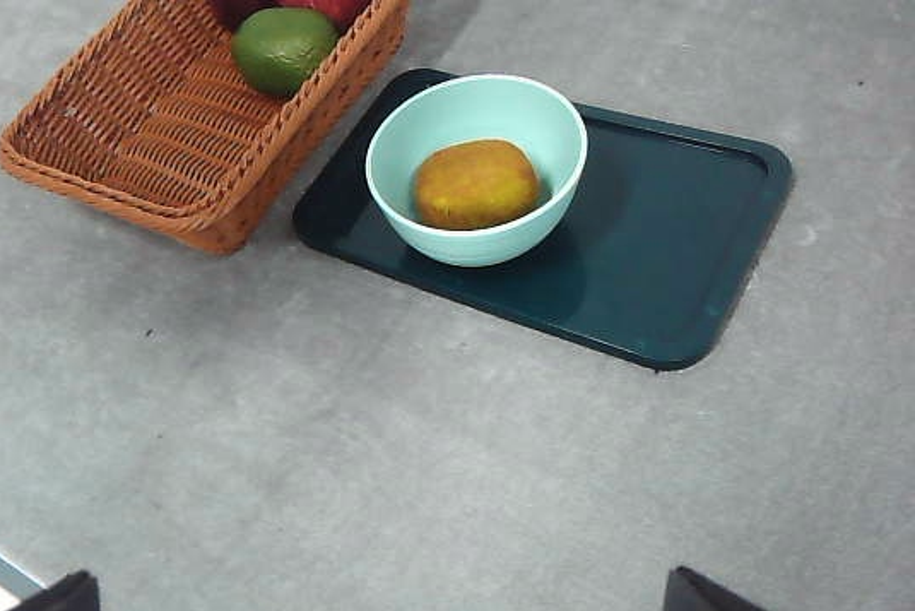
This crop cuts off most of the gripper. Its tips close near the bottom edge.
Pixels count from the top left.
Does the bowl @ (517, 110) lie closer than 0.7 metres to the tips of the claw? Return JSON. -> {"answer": true}
